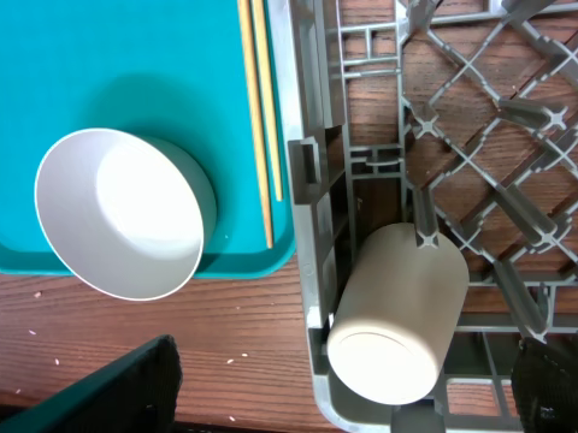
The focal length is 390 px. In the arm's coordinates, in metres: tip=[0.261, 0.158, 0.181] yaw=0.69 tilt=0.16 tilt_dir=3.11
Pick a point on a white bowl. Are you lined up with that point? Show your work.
White bowl: pixel (124, 194)
Spot straight below the gripper: (378, 181)
Error right in the image ≈ -0.193 m
Error up in the image ≈ -0.018 m
Image right, in the arm's axes = (cos(yaw), sin(yaw)) = (cos(0.69), sin(0.69)) = (0.771, 0.637)
Image up, in the arm's axes = (-sin(yaw), cos(yaw)) = (-0.637, 0.771)
Move = error right · image right + error up · image up = -0.193 · (0.771, 0.637) + (-0.018) · (-0.637, 0.771) = (-0.137, -0.137) m
New position = tip + move = (0.261, 0.158) + (-0.137, -0.137) = (0.124, 0.021) m
Distance to move = √((-0.137)² + (-0.137)²) = 0.194 m
Lined up (within 0.02 m)? 0.194 ≥ 0.02, so no
